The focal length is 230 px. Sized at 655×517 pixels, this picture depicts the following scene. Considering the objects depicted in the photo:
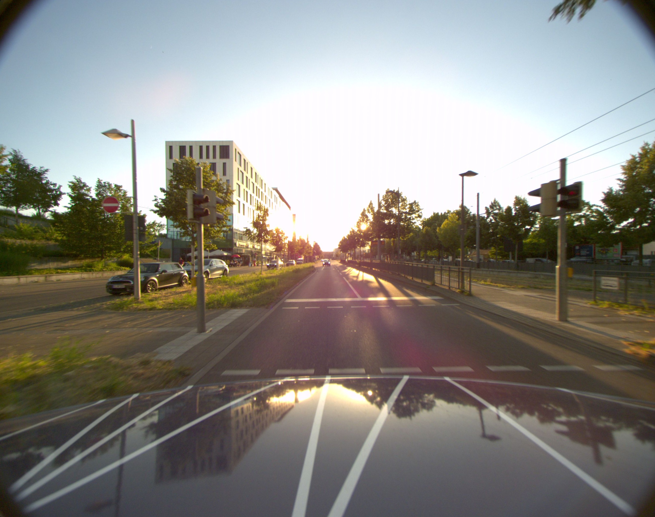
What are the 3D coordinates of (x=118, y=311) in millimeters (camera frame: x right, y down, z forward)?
(-6686, 1610, 7318)

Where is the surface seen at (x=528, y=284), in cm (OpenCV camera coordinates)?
(1113, 130, 1283)

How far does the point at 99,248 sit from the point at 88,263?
11.4 ft

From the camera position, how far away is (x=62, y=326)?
605 cm

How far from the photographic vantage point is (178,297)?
974 cm

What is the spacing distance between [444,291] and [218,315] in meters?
8.57

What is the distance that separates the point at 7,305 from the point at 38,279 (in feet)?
27.3

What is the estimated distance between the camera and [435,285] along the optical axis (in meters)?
10.6

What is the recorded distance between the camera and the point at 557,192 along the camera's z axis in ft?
16.6

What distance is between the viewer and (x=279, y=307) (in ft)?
26.5

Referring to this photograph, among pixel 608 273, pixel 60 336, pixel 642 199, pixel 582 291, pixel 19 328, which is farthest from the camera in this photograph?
pixel 642 199

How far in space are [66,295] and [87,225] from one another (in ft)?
32.8

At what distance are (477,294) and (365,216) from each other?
21951 mm

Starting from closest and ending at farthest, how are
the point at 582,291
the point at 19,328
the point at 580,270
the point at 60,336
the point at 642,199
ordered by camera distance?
the point at 60,336 → the point at 19,328 → the point at 582,291 → the point at 580,270 → the point at 642,199

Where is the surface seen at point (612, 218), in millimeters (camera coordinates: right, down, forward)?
(26016, -3903, 21053)

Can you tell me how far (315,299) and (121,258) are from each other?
24.5 meters

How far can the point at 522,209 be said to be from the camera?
19779mm

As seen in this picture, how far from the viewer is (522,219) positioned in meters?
19.7

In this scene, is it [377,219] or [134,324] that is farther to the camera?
[377,219]

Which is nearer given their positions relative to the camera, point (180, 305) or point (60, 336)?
point (60, 336)

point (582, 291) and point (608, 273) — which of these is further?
point (608, 273)

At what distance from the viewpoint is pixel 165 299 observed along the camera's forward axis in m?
9.31

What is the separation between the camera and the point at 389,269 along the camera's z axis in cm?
1891
